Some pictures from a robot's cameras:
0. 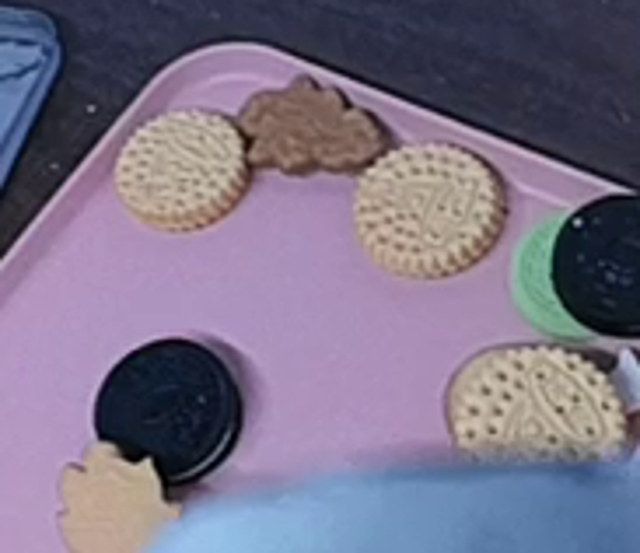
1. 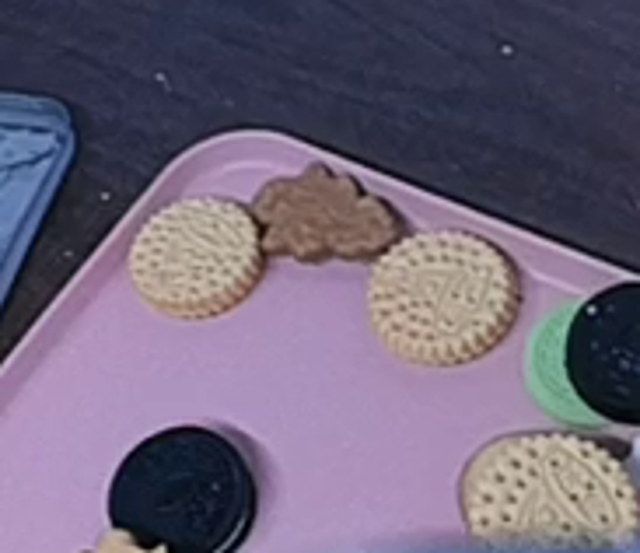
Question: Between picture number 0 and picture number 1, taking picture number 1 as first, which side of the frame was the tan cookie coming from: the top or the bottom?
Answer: the bottom

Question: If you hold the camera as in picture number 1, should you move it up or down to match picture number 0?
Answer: down

